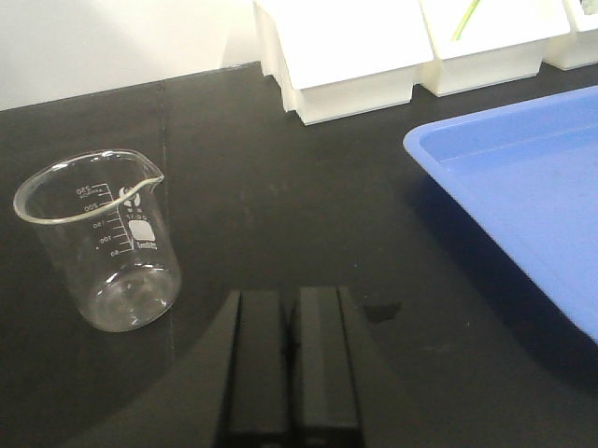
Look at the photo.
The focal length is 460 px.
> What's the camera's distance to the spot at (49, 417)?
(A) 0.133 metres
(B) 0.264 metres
(B)
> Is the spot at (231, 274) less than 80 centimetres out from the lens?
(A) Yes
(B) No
(A)
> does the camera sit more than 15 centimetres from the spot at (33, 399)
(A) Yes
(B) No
(A)
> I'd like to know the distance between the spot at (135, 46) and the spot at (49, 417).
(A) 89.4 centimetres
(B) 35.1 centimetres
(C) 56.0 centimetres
(C)
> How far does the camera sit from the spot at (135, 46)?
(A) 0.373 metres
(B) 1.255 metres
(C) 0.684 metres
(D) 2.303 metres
(C)
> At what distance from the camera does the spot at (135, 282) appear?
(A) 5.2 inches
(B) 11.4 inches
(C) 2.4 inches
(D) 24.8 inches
(B)
